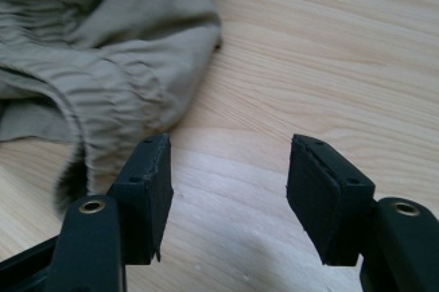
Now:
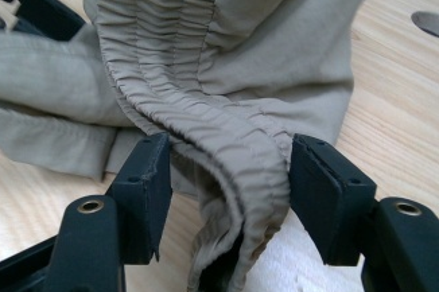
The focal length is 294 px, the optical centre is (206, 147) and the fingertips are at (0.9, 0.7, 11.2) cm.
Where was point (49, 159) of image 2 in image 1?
out of view
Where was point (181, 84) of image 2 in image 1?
[47, 45]
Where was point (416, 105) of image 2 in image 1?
[296, 25]
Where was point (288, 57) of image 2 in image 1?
out of view
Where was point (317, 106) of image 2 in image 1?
[183, 41]
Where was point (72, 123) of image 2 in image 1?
out of view
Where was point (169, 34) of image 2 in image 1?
out of view
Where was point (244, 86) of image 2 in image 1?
[108, 34]
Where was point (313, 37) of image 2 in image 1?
out of view
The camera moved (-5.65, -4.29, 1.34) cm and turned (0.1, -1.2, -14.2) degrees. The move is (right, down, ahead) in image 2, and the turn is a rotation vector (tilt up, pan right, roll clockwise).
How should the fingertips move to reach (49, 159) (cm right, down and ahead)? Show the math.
Same point in image 1: out of view, so can't triangulate
Depth ≈ 13.6 cm
Right of the camera = (x − centre x) × depth ÷ focal length = (49 − 206) × 13.6 ÷ 294 = -7.3 cm
Down from the camera = (y − centre y) × depth ÷ focal length = (159 − 147) × 13.6 ÷ 294 = 0.6 cm
Offset = (right, down, depth) − fingertips = (-7.3, 0.6, 13.6) − (0.9, 0.7, 11.2) = (-8.2, -0.1, 2.4) cm
If I closed now, would that point be between the fingertips? no
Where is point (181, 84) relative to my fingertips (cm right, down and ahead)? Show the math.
Same point in image 1: (47, 45)
Lens distortion: small
Corrected for the turn = (47, 45) rotated by (-0.1, 1.2, 14.2) degrees = (84, 12)
Parallax in x = 84 − 181 = -97 px
Pixels from centre = 84 − 206 = -122 px
Depth = (focal length × move right − pixels from centre × move ahead) ÷ parallax = (294 × (-5.65) − (-122) × 1.34) ÷ (-97) = (-1661.1 − (-163.48)) ÷ (-97) = -1497.62 ÷ (-97) = 15.4 cm
Right of the camera = (x − centre x) × depth ÷ focal length = (181 − 206) × 15.4 ÷ 294 = -1.3 cm
Down from the camera = (y − centre y) × depth ÷ focal length = (84 − 147) × 15.4 ÷ 294 = -3.3 cm
Offset = (right, down, depth) − fingertips = (-1.3, -3.3, 15.4) − (0.9, 0.7, 11.2) = (-2.2, -4.0, 4.2) cm
If I closed now, would that point be between the fingertips? no
